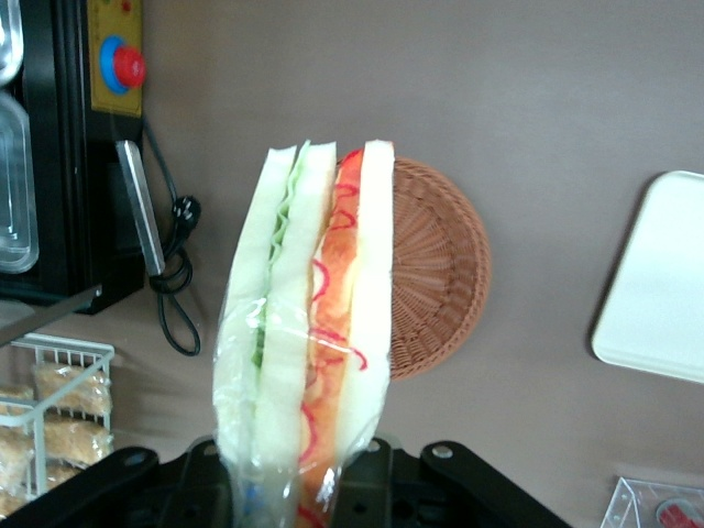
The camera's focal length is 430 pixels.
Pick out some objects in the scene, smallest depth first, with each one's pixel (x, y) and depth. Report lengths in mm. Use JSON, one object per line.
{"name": "black machine", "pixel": [79, 76], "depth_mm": 413}
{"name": "red emergency stop button", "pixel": [129, 65], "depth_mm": 454}
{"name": "clear plastic container", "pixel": [19, 248], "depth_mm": 481}
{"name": "black power cord", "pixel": [186, 211], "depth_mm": 546}
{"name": "brown wicker basket", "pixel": [442, 252], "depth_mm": 554}
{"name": "white tray", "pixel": [651, 319], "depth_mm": 578}
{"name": "packaged bread", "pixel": [92, 396], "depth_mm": 614}
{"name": "packaged bread", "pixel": [81, 443], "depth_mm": 630}
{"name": "white wire basket", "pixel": [26, 352], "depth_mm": 647}

